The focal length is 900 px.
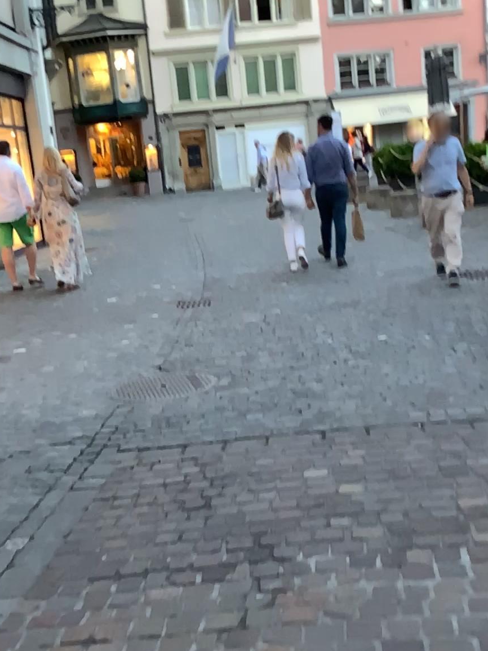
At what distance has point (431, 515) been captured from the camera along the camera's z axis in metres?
3.16

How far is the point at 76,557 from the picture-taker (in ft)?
10.5

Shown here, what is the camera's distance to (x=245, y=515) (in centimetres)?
337

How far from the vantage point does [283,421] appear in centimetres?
448

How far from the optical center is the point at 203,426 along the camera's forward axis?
15.0 feet

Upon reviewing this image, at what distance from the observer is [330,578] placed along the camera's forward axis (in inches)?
109

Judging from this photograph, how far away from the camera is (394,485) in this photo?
11.4ft

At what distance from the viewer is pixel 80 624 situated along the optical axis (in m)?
2.70

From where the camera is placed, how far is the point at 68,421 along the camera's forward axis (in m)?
4.92
